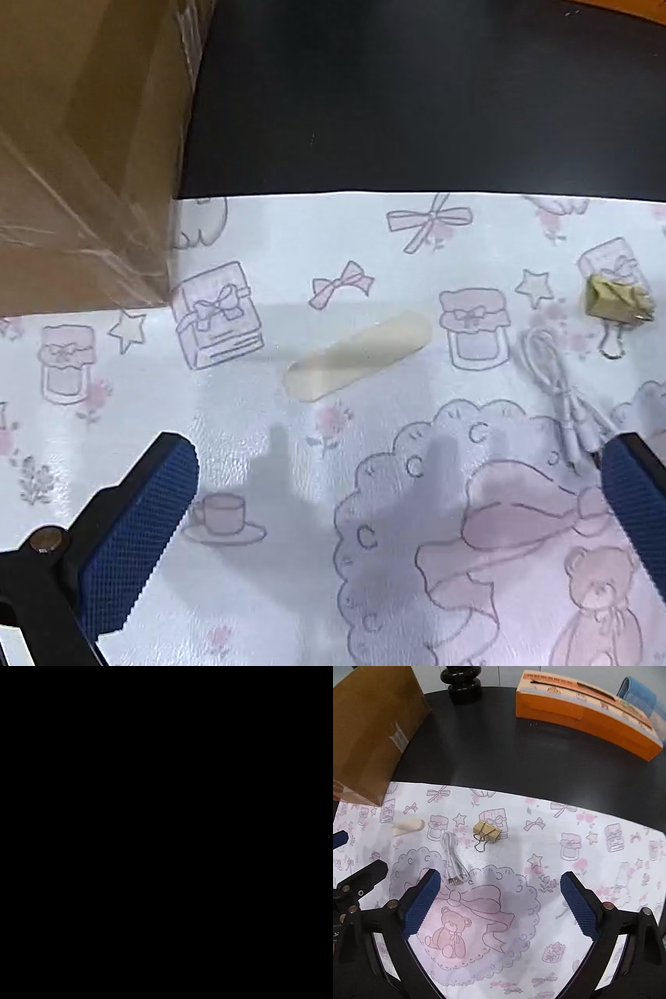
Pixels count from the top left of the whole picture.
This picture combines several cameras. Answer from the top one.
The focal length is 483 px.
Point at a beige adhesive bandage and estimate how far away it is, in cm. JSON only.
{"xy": [358, 353], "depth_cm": 19.5}
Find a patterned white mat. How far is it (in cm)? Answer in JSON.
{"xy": [467, 249], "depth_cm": 21.6}
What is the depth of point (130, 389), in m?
0.178
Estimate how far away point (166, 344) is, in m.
0.186
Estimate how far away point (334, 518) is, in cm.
17.4
